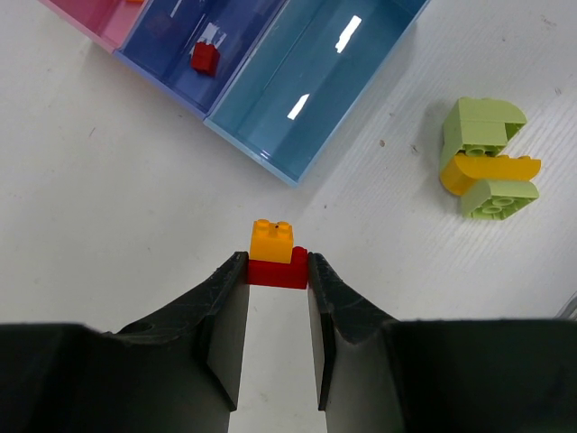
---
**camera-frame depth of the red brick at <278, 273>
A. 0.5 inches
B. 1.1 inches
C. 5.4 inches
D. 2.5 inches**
C.

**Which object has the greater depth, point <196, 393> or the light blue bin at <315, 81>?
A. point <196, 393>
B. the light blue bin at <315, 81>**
B.

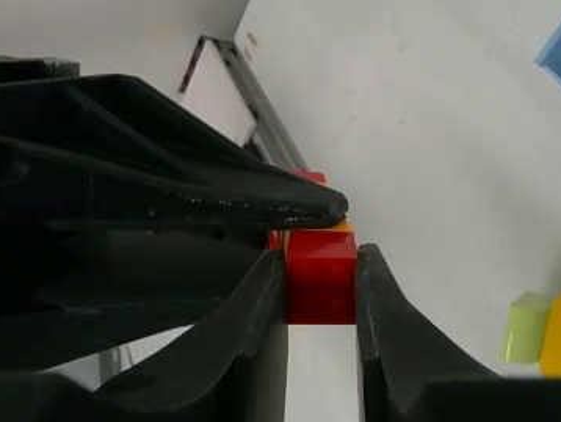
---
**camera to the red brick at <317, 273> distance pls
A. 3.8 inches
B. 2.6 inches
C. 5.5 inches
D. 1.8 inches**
C.

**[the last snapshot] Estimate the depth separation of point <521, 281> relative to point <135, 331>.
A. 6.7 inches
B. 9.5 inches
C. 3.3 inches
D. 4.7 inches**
B.

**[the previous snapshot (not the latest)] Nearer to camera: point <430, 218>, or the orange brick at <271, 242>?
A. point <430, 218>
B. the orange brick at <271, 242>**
B.

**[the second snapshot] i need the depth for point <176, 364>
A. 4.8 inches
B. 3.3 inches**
B.

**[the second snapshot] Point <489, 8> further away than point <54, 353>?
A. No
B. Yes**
B.

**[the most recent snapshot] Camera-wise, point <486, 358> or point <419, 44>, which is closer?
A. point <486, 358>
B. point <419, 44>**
A.

